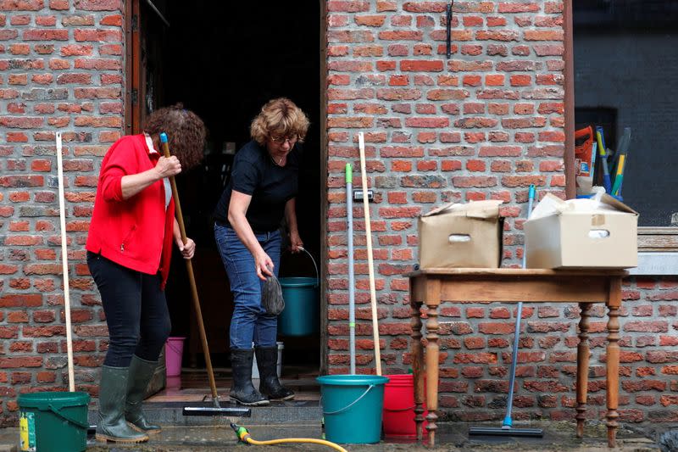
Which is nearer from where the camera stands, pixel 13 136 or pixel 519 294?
pixel 519 294

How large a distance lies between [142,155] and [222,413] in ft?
4.94

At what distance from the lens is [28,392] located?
5555 mm

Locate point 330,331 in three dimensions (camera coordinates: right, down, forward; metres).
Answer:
(-0.05, 0.63, 5.59)

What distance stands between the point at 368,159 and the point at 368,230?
18.4 inches

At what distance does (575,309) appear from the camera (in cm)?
570

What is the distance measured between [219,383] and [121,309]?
79.1 inches

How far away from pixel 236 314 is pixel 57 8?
2.13 meters

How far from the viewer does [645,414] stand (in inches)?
226

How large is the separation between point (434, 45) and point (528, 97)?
66 cm

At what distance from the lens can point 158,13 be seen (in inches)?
262

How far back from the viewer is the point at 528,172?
5695 mm

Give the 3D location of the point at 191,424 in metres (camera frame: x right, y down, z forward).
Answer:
(-0.84, 1.13, 5.31)

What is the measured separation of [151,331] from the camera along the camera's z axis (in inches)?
194

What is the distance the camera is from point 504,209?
18.7ft

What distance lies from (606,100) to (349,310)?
2.16m

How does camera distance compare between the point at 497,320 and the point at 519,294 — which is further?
the point at 497,320

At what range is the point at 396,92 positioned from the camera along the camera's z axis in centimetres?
568

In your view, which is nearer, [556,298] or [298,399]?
[556,298]

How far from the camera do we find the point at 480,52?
5.71 m

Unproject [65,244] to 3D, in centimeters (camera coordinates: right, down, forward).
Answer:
(-157, 11, 537)
